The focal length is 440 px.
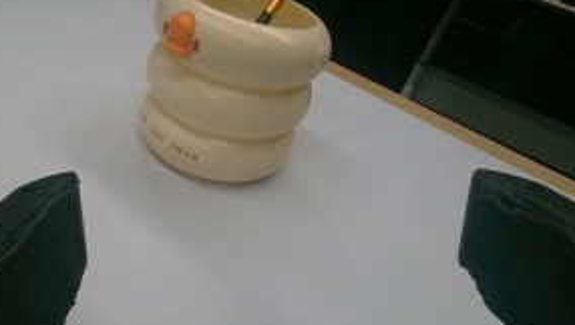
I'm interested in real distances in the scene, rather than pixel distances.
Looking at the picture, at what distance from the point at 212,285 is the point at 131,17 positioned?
0.345 m

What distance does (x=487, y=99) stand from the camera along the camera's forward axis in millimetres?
1688

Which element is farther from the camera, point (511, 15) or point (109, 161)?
point (511, 15)

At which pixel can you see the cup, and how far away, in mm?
(232, 85), 227 mm

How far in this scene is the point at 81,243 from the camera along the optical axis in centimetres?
8.4

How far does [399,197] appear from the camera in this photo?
324 millimetres

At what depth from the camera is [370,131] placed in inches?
15.83

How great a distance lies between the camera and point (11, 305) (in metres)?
0.060

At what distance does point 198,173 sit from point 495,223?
0.630 feet

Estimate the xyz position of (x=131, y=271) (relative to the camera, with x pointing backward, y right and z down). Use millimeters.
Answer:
(-193, -71, 50)

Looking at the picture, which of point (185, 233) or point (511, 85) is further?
point (511, 85)

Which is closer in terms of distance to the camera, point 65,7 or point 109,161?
point 109,161

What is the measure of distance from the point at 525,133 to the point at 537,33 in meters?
0.349

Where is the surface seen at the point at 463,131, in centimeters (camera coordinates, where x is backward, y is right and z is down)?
(-52.0, 19.6, -3.5)

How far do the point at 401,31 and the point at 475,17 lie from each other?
0.245 meters

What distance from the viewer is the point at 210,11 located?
21.3cm

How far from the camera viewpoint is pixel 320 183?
1.005ft

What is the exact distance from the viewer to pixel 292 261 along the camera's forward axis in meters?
0.234
